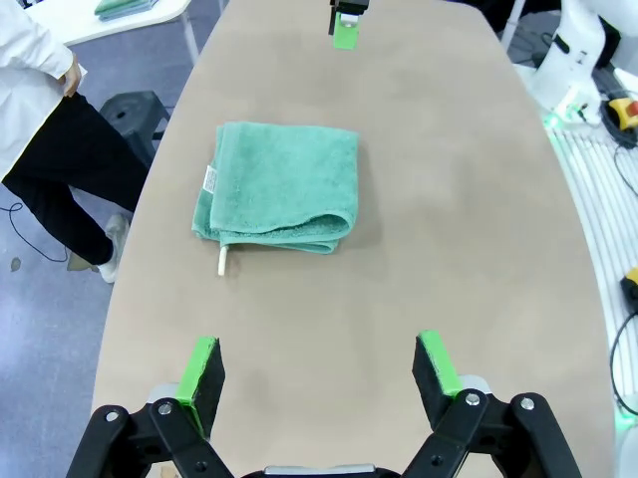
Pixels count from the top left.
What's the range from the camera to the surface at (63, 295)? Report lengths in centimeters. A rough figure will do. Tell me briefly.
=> In this image, the depth of the surface at (63, 295) is roughly 131cm.
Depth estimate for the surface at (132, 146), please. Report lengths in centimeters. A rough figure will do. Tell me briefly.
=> The estimated depth of the surface at (132, 146) from the camera is 118cm.
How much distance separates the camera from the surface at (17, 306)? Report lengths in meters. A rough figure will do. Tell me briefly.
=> The camera is separated from the surface at (17, 306) by 1.28m.
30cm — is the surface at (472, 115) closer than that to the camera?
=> No.
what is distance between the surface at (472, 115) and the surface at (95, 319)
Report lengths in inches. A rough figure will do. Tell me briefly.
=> distance from the surface at (472, 115) to the surface at (95, 319) is roughly 58in
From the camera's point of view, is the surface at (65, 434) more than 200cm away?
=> No.
